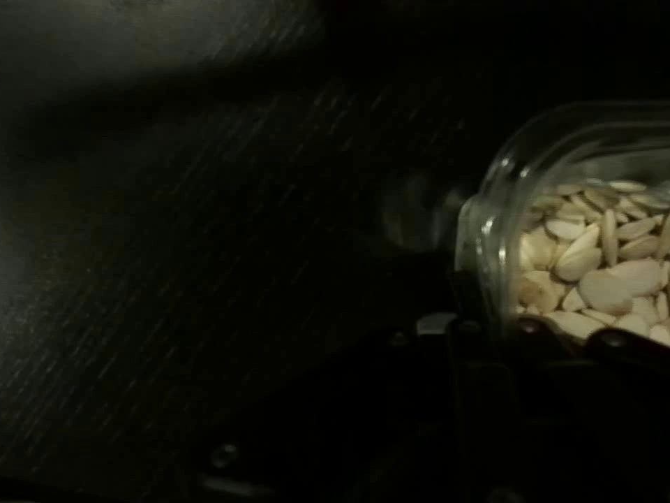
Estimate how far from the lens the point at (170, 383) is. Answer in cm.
17.0
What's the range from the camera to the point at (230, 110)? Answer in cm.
15.9
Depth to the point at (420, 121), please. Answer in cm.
16.8
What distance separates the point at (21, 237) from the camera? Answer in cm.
15.5
